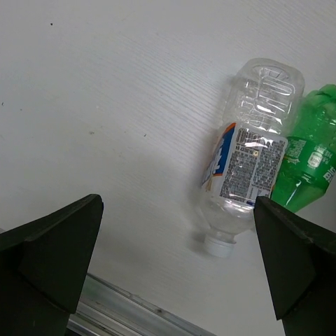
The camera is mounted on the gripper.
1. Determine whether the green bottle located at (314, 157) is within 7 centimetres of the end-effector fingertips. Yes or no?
no
